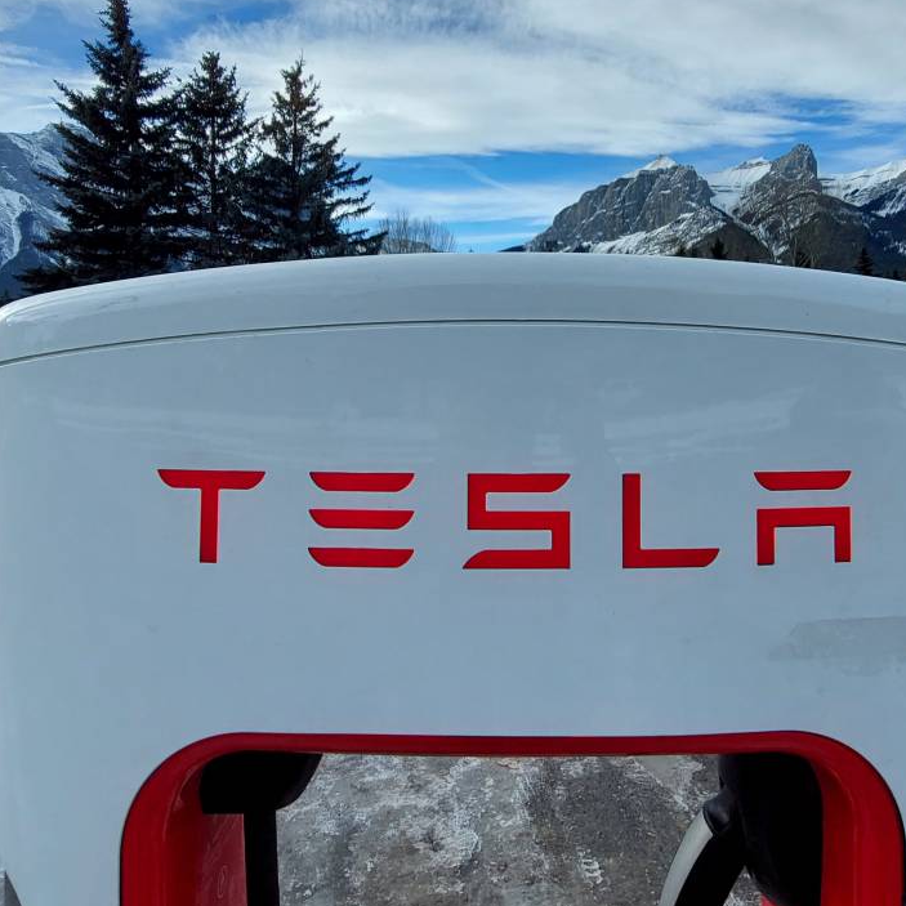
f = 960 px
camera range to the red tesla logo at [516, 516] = 76 cm
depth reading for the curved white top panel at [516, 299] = 76 cm
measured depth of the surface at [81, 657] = 77 cm
